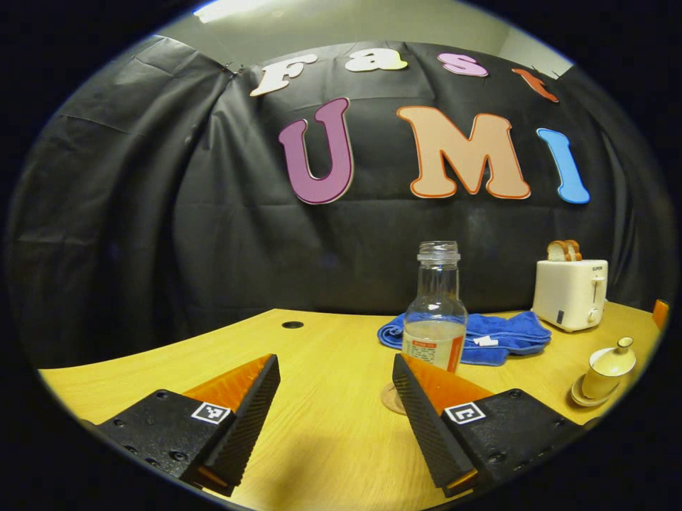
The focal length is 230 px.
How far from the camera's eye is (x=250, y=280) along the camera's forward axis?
67.6 centimetres

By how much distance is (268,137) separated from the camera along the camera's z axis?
0.639 meters

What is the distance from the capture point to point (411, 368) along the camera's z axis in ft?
0.391

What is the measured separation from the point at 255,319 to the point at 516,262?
2.342ft

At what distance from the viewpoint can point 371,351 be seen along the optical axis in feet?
1.200

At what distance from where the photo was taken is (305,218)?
622mm

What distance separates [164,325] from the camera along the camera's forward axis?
564mm

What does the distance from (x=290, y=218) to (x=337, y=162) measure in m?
0.224

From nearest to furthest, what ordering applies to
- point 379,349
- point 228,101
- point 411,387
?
1. point 411,387
2. point 379,349
3. point 228,101

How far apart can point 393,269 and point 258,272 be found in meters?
0.404

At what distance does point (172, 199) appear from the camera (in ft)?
1.949

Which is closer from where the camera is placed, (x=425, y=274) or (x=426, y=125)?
(x=425, y=274)

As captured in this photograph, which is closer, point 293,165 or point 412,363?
point 412,363

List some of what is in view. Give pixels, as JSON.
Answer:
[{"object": "uncapped water bottle", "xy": [435, 313]}, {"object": "lidded teacup", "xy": [607, 370]}, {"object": "toaster", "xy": [570, 292]}]

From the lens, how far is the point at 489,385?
192 millimetres

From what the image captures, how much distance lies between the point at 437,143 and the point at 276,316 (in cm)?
69.7

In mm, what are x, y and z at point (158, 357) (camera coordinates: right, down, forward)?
(-328, 205, 268)

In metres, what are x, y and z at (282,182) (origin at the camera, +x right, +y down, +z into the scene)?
(-0.174, -0.248, 0.632)
